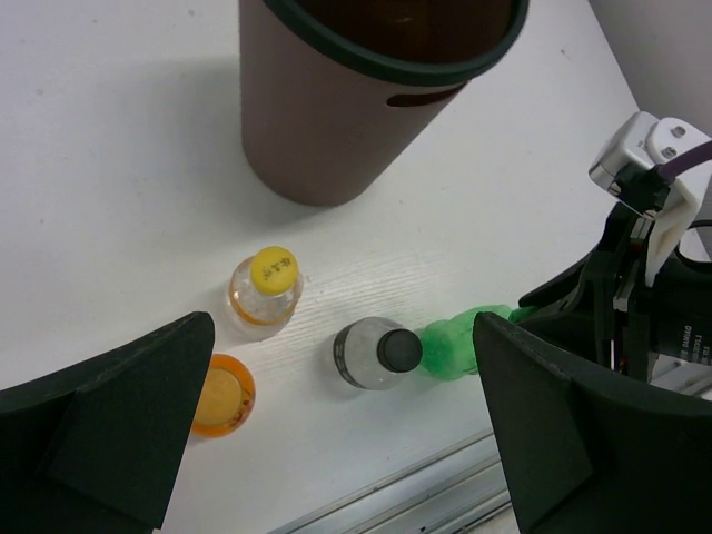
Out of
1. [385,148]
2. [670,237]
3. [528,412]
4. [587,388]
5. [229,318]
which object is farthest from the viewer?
[229,318]

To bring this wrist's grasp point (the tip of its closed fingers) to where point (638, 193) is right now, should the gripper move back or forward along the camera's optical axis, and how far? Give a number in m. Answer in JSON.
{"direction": "forward", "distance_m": 0.056}

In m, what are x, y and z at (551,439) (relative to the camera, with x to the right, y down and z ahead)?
(0.040, 0.035, 0.090)

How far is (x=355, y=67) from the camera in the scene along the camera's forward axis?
0.783 ft

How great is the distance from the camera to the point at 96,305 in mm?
378

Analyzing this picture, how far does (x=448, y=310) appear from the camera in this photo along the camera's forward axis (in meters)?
0.484

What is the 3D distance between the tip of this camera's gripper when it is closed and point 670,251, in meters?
0.183

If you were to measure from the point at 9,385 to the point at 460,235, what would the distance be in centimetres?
45.4

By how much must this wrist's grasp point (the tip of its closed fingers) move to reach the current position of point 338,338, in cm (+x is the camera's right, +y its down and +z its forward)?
(-1.2, 4.3, 24.2)

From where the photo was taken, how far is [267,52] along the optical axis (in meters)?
0.275

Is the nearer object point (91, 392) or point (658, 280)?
point (91, 392)

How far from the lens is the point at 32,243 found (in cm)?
37.5

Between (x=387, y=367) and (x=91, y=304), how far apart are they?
0.266 meters

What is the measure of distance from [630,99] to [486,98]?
0.900 ft

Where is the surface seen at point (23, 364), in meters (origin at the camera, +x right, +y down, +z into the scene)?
(-0.274, 0.075, 0.351)

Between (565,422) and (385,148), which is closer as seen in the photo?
(565,422)

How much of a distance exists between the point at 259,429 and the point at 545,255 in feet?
1.296

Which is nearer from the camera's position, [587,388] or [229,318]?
[587,388]

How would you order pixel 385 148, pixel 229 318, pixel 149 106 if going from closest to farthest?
1. pixel 385 148
2. pixel 229 318
3. pixel 149 106

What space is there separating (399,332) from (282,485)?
0.191 meters

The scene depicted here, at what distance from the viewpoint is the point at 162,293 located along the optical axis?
0.398 m

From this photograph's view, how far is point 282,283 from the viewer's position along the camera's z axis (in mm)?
290

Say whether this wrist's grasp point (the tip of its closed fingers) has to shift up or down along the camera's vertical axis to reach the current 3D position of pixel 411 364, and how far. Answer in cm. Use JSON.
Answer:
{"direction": "down", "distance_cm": 5.0}

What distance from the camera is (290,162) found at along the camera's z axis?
381 mm

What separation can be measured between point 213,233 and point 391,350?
0.223 m

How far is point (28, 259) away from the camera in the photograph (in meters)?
0.371

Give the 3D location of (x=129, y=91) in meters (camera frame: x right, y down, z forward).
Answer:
(-0.233, -0.184, 0.437)
